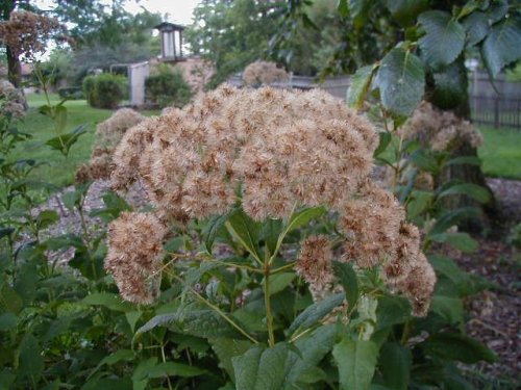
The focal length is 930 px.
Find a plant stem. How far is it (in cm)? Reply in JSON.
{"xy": [215, 309], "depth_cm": 58.2}
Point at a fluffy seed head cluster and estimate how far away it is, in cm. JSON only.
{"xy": [268, 170], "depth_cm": 49.5}
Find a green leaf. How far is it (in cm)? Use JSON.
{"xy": [192, 323], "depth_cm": 57.0}
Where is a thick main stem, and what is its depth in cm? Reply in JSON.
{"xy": [268, 304], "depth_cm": 54.7}
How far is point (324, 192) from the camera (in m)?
0.50
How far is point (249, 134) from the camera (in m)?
0.53
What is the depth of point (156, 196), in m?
0.53
